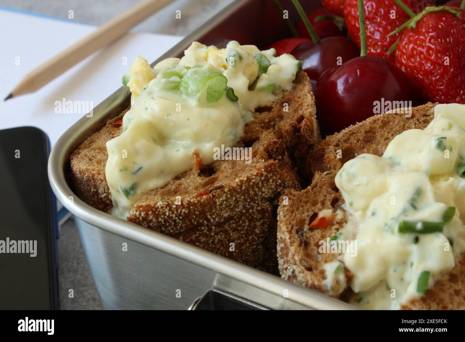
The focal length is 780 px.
the chopped chive at column 420, row 227 tip-to-tip length - 10 mm.
width of the chopped chive at column 420, row 227 - 3 mm.
deeper of the slice of whole grain bread at column 219, row 185 and the red cherry at column 357, row 91 - The red cherry.
depth of the chopped chive at column 420, row 227 - 181 mm.
true-size winner the creamy yellow spread at column 189, row 113 vs the red cherry at column 357, row 91 - The creamy yellow spread.
